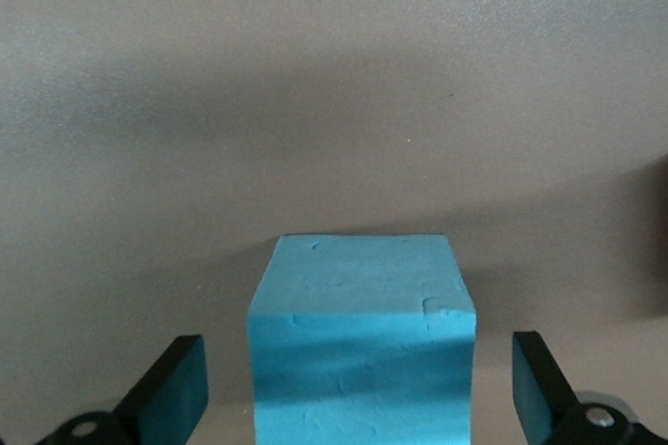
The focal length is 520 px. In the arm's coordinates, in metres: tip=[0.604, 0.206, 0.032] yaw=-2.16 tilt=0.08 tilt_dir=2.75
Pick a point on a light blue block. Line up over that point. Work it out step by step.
Light blue block: at (363, 352)
Where the gripper would land: (360, 340)
Error right in the image ≈ 0.002 m
Error up in the image ≈ 0.011 m (measured in the arm's xy plane; from this camera angle, the point appears below the landing spot)
Image right, in the arm's axes = (cos(yaw), sin(yaw)) = (cos(-2.16), sin(-2.16)) = (-0.556, -0.831)
Image up, in the arm's axes = (-sin(yaw), cos(yaw)) = (0.831, -0.556)
Move = error right × image right + error up × image up = 0.002 × (-0.556, -0.831) + 0.011 × (0.831, -0.556) = (0.008, -0.008) m
Target = tip + move = (0.604, 0.206) + (0.008, -0.008) = (0.612, 0.198) m
Distance to move = √(0.008² + (-0.008)²) = 0.011 m
Lined up before moving (within 0.02 m)? 0.011 < 0.02, so yes
